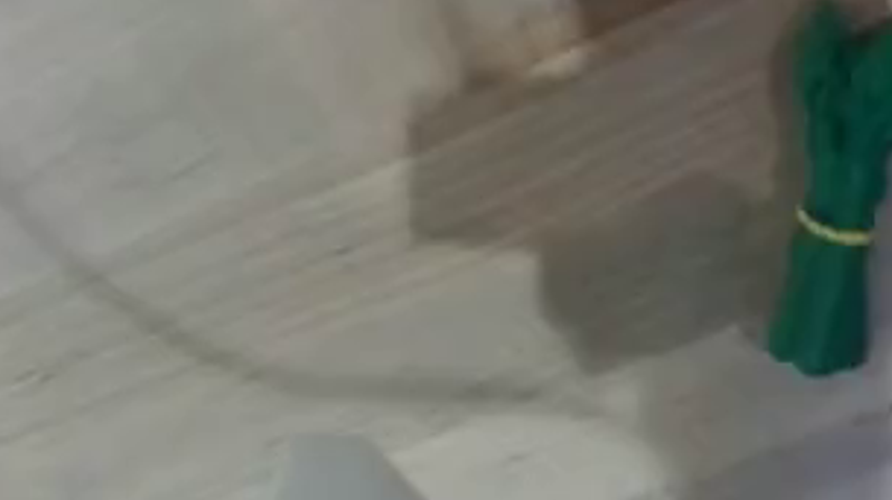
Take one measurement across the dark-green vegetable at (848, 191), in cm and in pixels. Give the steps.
Actual size ≈ 9.0 cm
Edges: (836, 371), (861, 24)
Size in the image = √((861 − 836)² + (371 − 24)²) = 348 px
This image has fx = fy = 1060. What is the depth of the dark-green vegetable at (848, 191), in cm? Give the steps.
Depth = focal length × actual size ÷ size in the image = 1060 × 9.0 ÷ 348 = 27.4 cm
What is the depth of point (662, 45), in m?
0.28
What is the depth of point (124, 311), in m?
0.31
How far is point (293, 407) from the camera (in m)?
0.32
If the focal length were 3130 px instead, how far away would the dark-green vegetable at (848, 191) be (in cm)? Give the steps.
Depth = focal length × actual size ÷ size in the image = 3130 × 9.0 ÷ 348 = 80.9 cm
